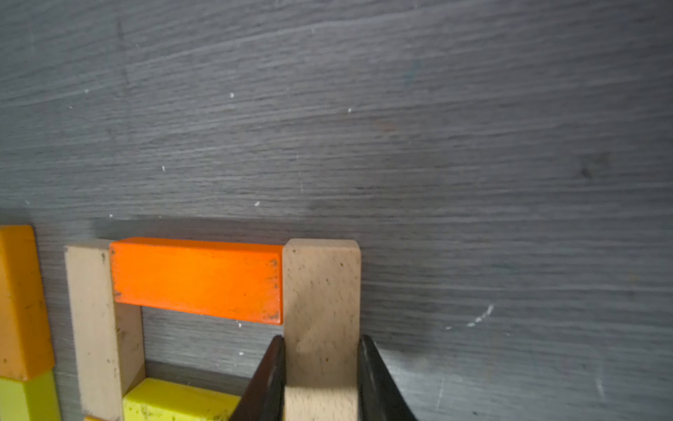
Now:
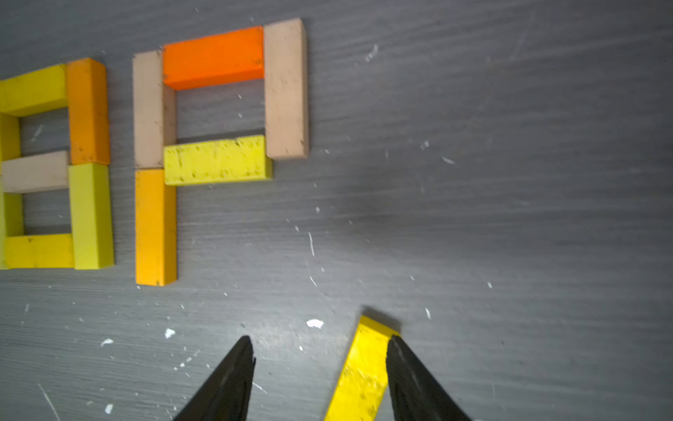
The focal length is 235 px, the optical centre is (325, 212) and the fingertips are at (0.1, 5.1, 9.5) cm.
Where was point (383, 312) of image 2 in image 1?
out of view
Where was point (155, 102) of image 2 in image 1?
[105, 330]
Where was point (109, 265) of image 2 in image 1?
out of view
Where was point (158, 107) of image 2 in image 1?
[110, 338]
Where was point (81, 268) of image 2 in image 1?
out of view
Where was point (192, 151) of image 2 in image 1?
[166, 418]
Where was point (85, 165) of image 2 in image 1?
[14, 383]
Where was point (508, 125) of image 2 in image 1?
out of view
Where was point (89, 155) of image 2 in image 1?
[18, 372]
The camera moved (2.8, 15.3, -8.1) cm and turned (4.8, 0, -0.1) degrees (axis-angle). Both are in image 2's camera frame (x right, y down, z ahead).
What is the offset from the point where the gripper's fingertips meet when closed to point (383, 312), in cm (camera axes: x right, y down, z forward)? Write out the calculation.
Same point in image 1: out of view, so can't triangulate
Depth by eye ≈ 17.1 cm
Right of the camera ≈ 4.2 cm
Down from the camera ≈ 6.8 cm
Offset = (right, down, depth) - fingertips = (4.2, 6.8, 17.1) - (0.1, 5.1, 9.5) = (4.1, 1.7, 7.6) cm
Between the fingers? no
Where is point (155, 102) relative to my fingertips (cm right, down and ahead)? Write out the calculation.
Same point in image 1: (105, 330)
Lens distortion: small
Corrected for the turn = (105, 330) rotated by (-4.8, 0, 0.1) degrees = (94, 355)
Shift in y = 355 - 102 = 253 px
Pixels from centre = 355 - 212 = 143 px
Depth = (focal length * move down - pixels from centre * move ahead) / shift = (235 * 15.3 - 143 * (-8.1)) / 253 = (3595.5 - (-1158.3)) / 253 = 4753.8 / 253 = 18.8 cm
Right of the camera ≈ -13.6 cm
Down from the camera ≈ -8.2 cm
Offset = (right, down, depth) - fingertips = (-13.6, -8.2, 18.8) - (0.1, 5.1, 9.5) = (-13.7, -13.3, 9.3) cm
Between the fingers? no
